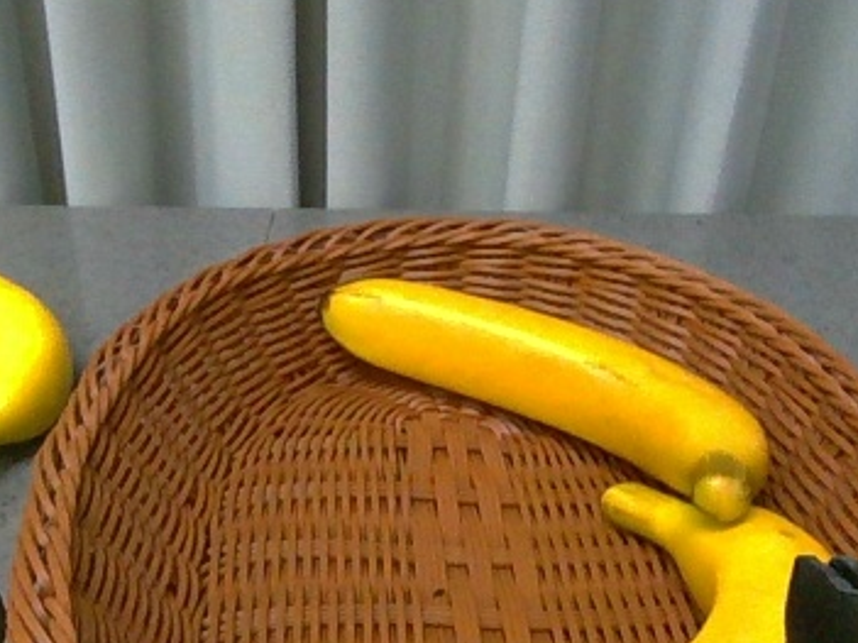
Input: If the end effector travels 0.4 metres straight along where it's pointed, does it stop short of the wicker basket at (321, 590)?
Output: no
